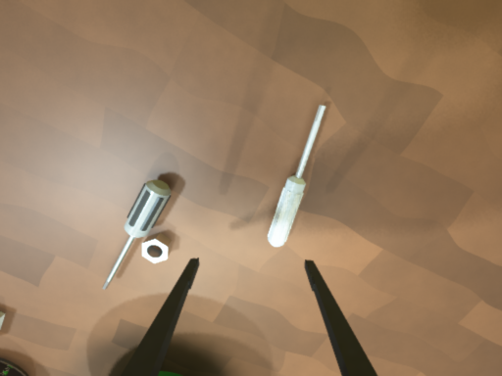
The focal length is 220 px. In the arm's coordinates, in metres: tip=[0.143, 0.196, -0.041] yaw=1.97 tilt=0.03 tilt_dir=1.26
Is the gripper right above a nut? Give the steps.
Nut: pixel (155, 253)
Where the gripper would land: (251, 236)
Gap right in the image ≈ -0.077 m
Gap up in the image ≈ -0.013 m
Image right, in the arm's axes = (cos(yaw), sin(yaw)) = (cos(1.97), sin(1.97)) = (-0.389, 0.921)
Image up, in the arm's axes = (-sin(yaw), cos(yaw)) = (-0.921, -0.389)
Move = gap right × image right + gap up × image up = -0.077 × (-0.389, 0.921) + (-0.013) × (-0.921, -0.389) = (0.042, -0.066) m
Goal = tip + move = (0.143, 0.196) + (0.042, -0.066) = (0.185, 0.130) m
Distance to move = √(0.042² + (-0.066)²) = 0.078 m
Lined up (within 0.02 m)? 0.078 ≥ 0.02, so no
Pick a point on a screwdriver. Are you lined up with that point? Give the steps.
Screwdriver: pixel (292, 192)
Where the gripper would land: (251, 236)
Gap right in the image ≈ 0.028 m
Gap up in the image ≈ 0.043 m
Image right, in the arm's axes = (cos(yaw), sin(yaw)) = (cos(1.97), sin(1.97)) = (-0.389, 0.921)
Image up, in the arm's axes = (-sin(yaw), cos(yaw)) = (-0.921, -0.389)
Move = gap right × image right + gap up × image up = 0.028 × (-0.389, 0.921) + 0.043 × (-0.921, -0.389) = (-0.050, 0.009) m
Goal = tip + move = (0.143, 0.196) + (-0.050, 0.009) = (0.093, 0.205) m
Distance to move = √((-0.050)² + 0.009²) = 0.051 m
Lined up (within 0.02 m)? 0.051 ≥ 0.02, so no
